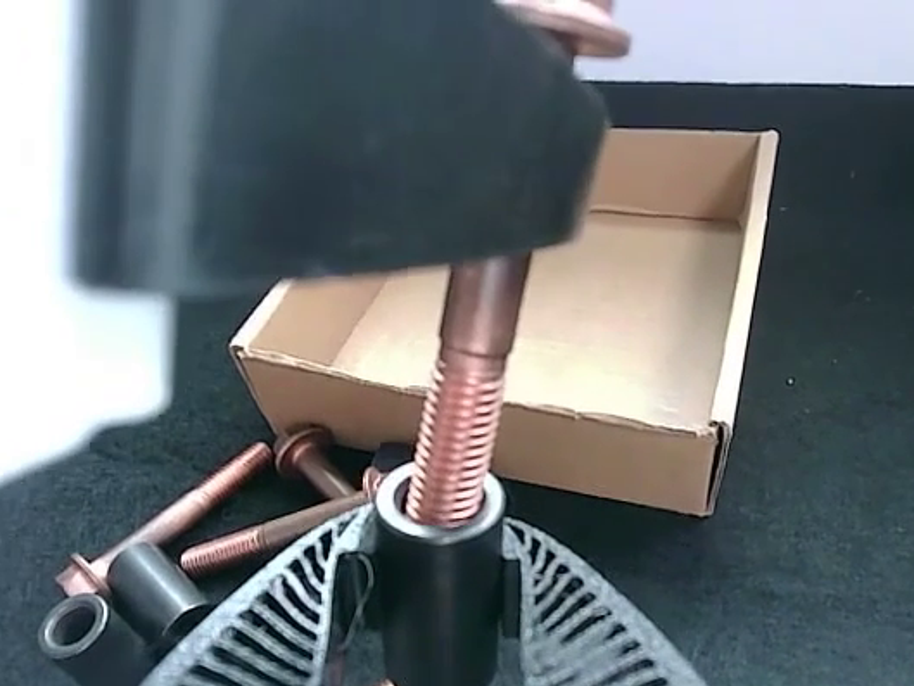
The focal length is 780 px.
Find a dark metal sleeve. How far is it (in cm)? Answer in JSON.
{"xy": [437, 578], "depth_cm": 11.4}
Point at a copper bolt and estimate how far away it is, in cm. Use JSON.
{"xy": [85, 578], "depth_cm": 24.8}
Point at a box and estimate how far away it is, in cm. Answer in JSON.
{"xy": [626, 363], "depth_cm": 28.5}
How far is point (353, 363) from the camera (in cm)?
30.7
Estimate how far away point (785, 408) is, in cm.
26.9
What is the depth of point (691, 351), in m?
0.284
